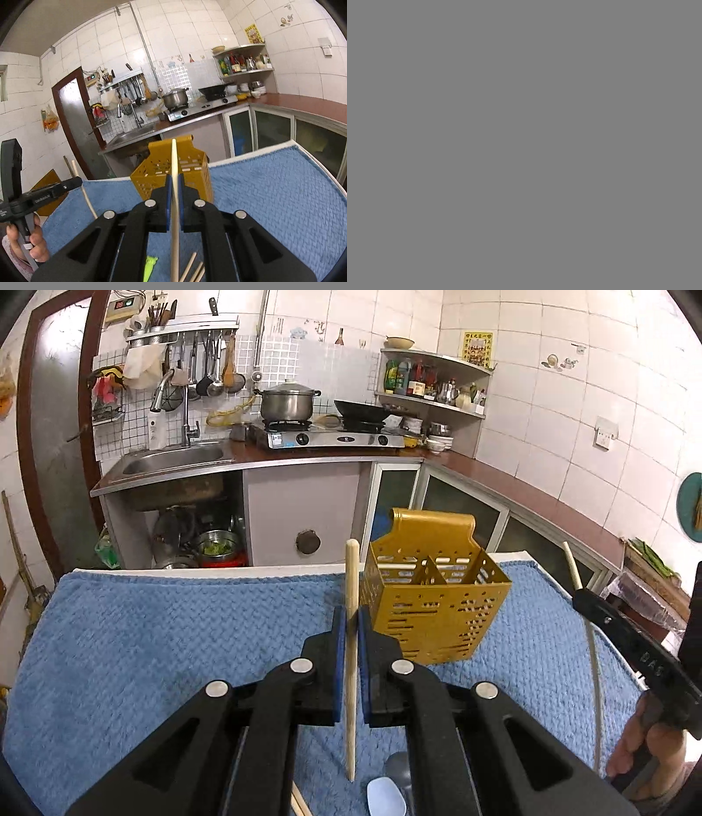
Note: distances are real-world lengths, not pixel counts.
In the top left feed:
1. So how far is the point at (252, 156) from the point at (86, 117)?
1.91 m
2. Is the separation between the point at (86, 117) and the camera under 3 m?
yes
3. So how far is the point at (133, 95) from the point at (133, 109)?
0.16 m
